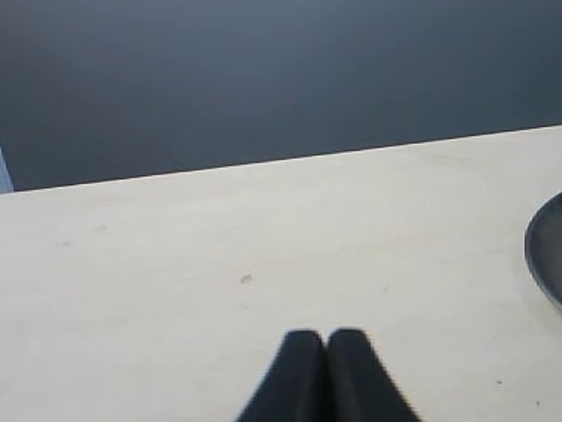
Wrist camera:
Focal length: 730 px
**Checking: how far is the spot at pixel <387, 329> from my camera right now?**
roughly 45.2 centimetres

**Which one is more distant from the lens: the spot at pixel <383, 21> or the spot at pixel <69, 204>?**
the spot at pixel <383, 21>

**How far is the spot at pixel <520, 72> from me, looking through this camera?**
roughly 107.3 centimetres

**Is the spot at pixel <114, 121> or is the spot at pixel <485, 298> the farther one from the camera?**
the spot at pixel <114, 121>

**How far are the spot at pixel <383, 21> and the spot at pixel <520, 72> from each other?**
roughly 22.3 centimetres

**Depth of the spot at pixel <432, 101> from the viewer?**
roughly 109.3 centimetres

